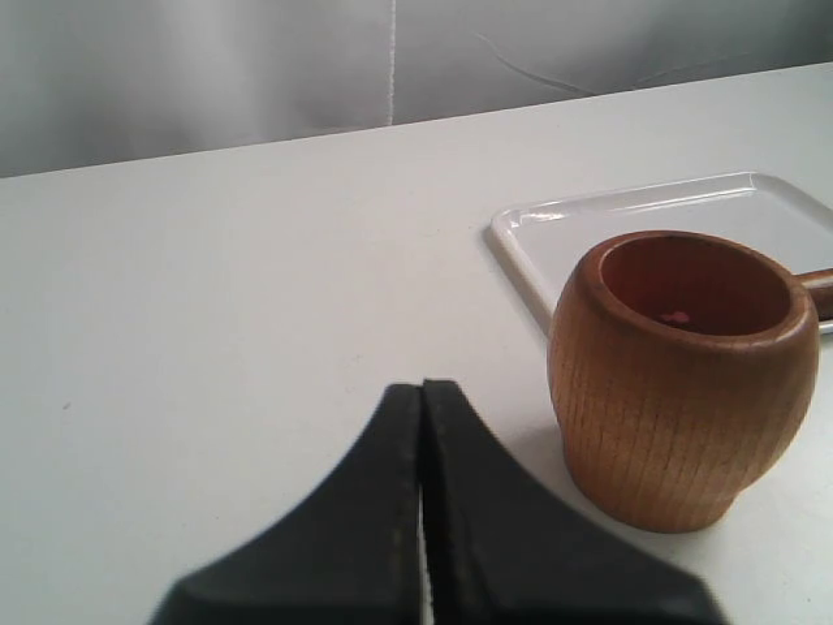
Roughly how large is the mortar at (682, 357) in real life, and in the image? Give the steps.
Physical span ≈ 12.9 cm
Edge pixels: (670, 531), (692, 234)
Span in the image = √((692 - 670)² + (531 - 234)²) = 298 px
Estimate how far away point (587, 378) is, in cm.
25.0
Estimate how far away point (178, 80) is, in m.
0.619
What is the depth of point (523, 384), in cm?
35.5
